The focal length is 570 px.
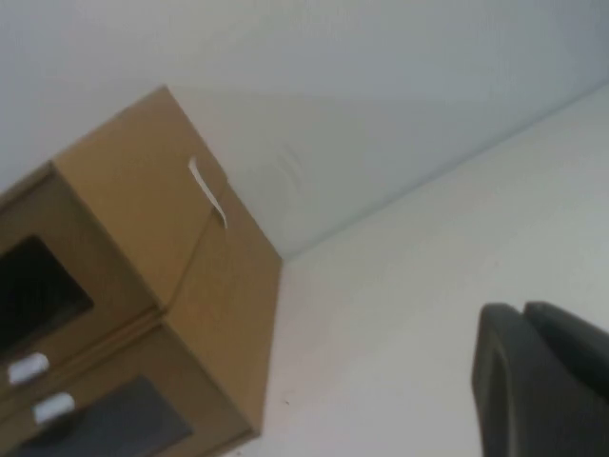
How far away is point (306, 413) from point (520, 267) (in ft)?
0.731

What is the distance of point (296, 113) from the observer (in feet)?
2.388

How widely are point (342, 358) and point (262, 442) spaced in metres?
0.103

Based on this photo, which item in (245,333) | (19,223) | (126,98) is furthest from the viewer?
(126,98)

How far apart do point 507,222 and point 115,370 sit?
390mm

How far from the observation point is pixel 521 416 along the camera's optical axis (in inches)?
2.90

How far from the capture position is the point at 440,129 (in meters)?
0.738

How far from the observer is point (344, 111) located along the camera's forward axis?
0.727 m

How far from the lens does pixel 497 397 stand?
10.0 cm

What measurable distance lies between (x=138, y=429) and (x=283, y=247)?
0.349 metres

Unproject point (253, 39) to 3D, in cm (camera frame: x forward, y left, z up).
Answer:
(69.1, 5.2, 23.4)

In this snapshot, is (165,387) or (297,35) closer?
(165,387)

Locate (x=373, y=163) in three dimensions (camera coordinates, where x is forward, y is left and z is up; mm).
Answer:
(756, -101, 94)

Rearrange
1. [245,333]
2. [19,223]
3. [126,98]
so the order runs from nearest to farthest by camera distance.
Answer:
[19,223]
[245,333]
[126,98]

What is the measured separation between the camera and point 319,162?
0.755m

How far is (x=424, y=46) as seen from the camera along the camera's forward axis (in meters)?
0.695

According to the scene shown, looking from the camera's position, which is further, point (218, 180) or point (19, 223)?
point (218, 180)

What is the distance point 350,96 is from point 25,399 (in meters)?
0.489

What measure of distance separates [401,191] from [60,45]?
1.516ft

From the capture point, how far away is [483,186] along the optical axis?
66.2 cm

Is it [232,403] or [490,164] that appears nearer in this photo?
[232,403]

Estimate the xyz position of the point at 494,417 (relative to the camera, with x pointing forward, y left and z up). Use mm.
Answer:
(103, -35, -32)

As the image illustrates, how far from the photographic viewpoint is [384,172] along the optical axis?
76.2cm
